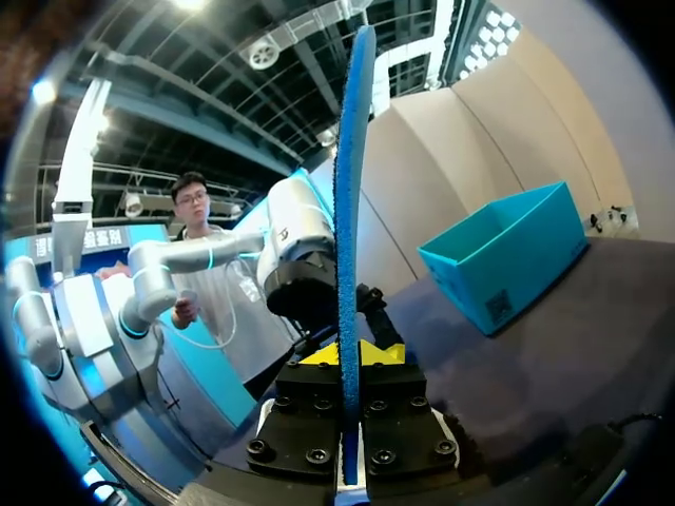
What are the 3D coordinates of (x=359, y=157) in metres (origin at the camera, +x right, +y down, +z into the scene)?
(0.002, -0.034, 0.069)

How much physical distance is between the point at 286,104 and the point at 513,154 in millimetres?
5390

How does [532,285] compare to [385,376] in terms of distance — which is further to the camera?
[532,285]

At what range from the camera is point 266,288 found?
22.3 centimetres

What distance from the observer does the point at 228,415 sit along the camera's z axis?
1733 mm

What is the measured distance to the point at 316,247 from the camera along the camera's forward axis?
29.7 centimetres

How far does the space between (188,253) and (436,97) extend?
2.075 meters

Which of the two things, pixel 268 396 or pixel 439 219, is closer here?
pixel 268 396

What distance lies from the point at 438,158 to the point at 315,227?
1.509 metres

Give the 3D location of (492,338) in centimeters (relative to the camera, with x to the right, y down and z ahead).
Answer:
(22.5, 12.8, 29.1)

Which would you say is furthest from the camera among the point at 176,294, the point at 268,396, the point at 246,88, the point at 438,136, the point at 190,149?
the point at 190,149

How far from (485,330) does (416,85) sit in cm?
714.4

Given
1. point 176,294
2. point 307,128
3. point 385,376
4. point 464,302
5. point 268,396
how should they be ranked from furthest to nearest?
point 307,128, point 268,396, point 176,294, point 464,302, point 385,376

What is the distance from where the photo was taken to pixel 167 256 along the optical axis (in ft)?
1.440

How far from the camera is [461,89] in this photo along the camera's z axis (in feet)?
4.702

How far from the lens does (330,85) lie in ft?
14.728

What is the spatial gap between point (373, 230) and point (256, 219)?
1064 mm

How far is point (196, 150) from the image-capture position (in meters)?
4.075

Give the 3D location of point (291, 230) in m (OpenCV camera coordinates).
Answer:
(-0.085, -0.041, 0.302)

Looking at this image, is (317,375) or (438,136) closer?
(317,375)

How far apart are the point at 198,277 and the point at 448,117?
2.063 meters

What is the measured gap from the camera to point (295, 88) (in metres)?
4.158

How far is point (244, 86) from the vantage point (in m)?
3.356
